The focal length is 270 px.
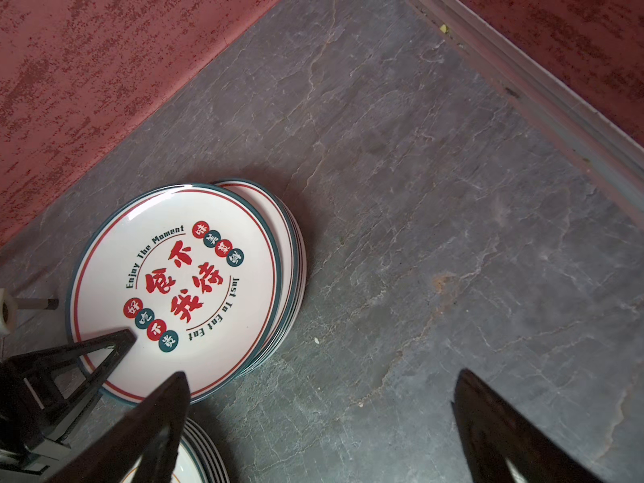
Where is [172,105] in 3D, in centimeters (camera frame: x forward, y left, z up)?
(44.2, 24.8, 21.1)

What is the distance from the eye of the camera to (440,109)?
11.11 inches

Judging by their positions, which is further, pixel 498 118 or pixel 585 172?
pixel 498 118

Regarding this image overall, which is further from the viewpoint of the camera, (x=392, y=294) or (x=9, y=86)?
(x=9, y=86)

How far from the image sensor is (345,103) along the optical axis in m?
0.325

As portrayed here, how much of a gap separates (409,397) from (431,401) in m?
0.017

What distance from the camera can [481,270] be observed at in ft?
0.780

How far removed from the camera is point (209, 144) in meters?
0.391

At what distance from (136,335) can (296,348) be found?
0.514 ft

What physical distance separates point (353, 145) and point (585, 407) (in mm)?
281

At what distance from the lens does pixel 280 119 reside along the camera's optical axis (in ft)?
1.161

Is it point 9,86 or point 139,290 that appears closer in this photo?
point 139,290

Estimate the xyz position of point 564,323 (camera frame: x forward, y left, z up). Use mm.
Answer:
(211, -184, -58)

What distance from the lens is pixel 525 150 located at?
24.6 centimetres

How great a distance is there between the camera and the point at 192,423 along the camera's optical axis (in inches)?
10.85

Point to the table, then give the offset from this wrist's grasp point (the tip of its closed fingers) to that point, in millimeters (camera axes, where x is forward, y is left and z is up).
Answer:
(437, 209), offset (166, -113, 77)

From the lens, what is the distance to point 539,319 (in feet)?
0.711

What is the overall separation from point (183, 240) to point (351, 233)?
180mm
